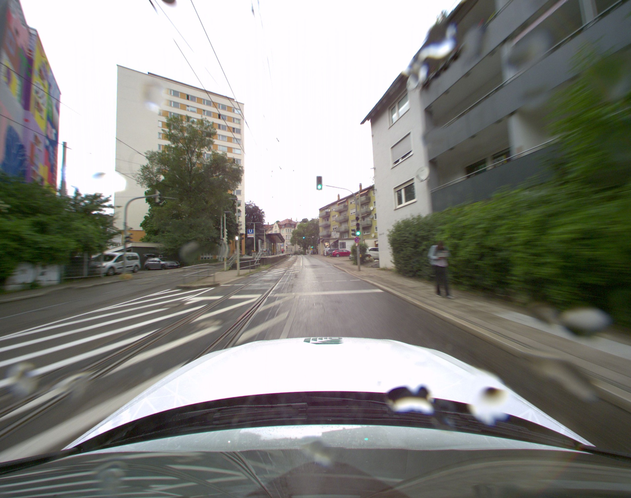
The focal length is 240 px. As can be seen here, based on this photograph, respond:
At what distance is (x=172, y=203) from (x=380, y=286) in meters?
29.0

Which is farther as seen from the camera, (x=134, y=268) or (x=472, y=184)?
(x=134, y=268)

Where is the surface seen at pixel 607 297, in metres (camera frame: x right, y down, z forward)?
(4.94, 0.85, 4.06)

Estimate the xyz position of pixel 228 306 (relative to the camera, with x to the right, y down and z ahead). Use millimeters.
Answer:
(-2558, 1638, 6599)

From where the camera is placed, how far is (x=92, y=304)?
7.85 meters

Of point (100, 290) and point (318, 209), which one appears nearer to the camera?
point (100, 290)

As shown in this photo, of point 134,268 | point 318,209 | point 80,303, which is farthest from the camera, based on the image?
point 318,209

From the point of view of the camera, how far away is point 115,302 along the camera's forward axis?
26.4 ft

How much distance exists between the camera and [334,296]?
7.58 meters

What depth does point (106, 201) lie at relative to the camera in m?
18.8

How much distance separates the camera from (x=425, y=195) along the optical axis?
1278 centimetres

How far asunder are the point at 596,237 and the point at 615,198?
0.68 m

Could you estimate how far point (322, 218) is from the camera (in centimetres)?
7049

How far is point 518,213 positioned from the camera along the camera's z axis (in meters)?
5.27

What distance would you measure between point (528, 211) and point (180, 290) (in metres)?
11.7

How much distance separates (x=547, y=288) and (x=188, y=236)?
31658mm

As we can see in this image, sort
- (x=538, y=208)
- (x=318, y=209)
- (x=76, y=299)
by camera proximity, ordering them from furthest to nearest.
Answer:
(x=318, y=209), (x=76, y=299), (x=538, y=208)

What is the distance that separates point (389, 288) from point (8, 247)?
16.4m

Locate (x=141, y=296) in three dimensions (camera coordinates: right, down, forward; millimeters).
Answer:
(-6718, 1818, 8885)

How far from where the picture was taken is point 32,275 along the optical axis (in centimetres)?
1215

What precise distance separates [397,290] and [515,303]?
3.04 metres

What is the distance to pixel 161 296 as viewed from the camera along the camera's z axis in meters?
8.66

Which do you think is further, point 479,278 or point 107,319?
point 479,278
